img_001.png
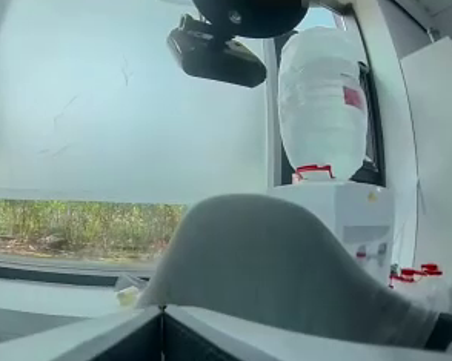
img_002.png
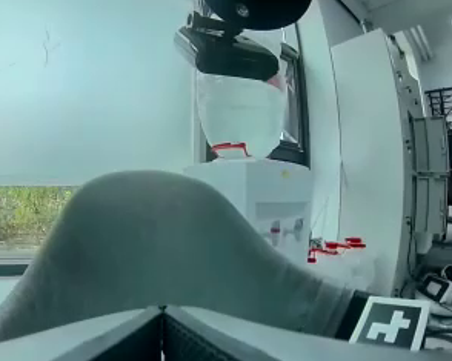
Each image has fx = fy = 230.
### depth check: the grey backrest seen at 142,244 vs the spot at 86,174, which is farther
the spot at 86,174

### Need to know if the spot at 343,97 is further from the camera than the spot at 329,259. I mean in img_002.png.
yes

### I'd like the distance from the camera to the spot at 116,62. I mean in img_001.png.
994 mm

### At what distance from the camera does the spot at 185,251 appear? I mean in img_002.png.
327 mm

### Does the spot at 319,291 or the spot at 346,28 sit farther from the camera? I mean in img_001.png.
the spot at 346,28

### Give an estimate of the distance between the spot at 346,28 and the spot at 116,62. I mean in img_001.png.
1863 mm

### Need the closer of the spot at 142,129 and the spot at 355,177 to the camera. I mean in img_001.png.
the spot at 142,129

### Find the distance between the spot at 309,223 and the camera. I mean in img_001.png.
401 mm

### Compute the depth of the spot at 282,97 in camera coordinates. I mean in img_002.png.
681 mm

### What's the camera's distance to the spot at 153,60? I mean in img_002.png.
1090 mm

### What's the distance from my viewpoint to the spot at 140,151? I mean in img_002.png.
1046 mm

